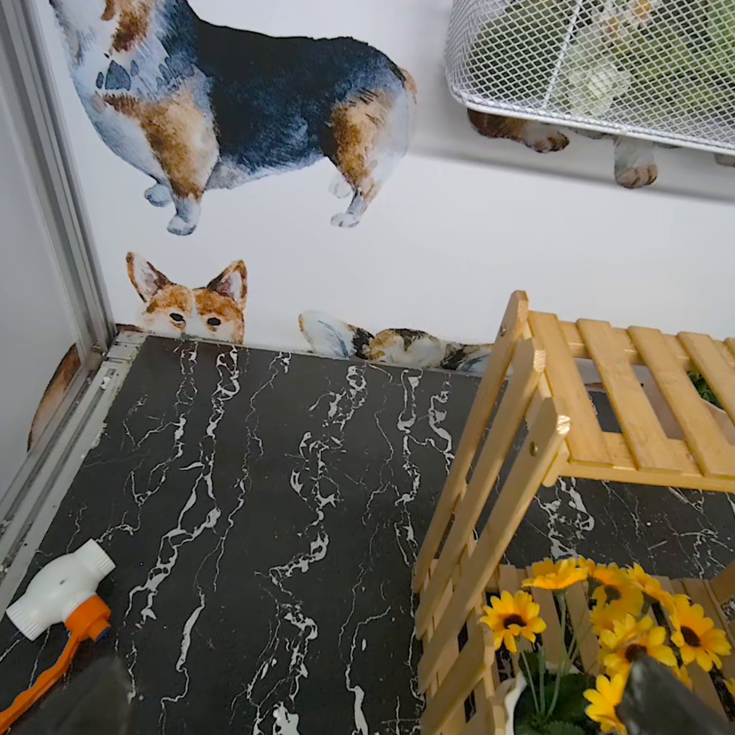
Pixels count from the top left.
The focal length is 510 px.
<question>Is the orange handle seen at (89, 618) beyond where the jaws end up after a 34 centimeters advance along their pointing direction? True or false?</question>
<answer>false</answer>
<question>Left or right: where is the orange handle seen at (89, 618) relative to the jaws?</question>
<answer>The orange handle seen at (89, 618)? left.</answer>
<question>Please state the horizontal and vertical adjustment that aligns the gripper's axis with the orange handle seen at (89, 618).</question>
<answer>You'd move 21.7 centimeters to the left and 22.2 centimeters down.</answer>
